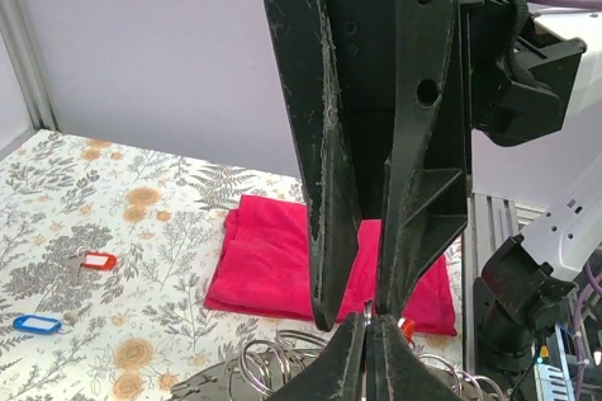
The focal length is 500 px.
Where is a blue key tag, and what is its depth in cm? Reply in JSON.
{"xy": [38, 325], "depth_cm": 53.7}
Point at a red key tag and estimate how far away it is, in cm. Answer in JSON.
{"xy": [100, 262], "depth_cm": 61.6}
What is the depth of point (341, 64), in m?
0.183
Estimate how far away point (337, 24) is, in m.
0.177
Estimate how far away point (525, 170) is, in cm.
82.5
